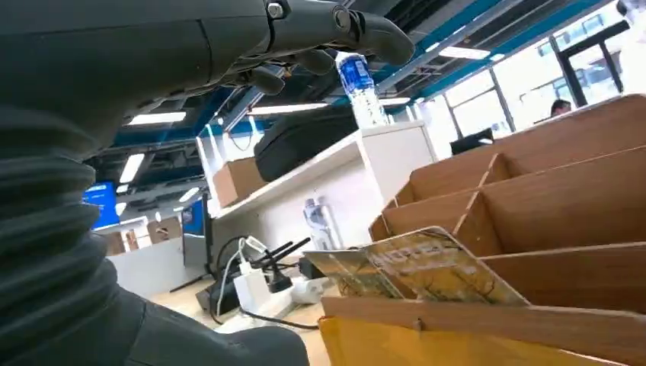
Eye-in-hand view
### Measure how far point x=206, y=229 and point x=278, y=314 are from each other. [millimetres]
1120 millimeters

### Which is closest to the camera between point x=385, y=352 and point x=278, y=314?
point x=385, y=352

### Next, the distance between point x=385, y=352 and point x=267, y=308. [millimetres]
286 millimeters

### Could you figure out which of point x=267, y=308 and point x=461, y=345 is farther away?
point x=267, y=308

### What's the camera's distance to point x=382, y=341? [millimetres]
206 millimeters

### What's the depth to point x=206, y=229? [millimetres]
1478 millimeters

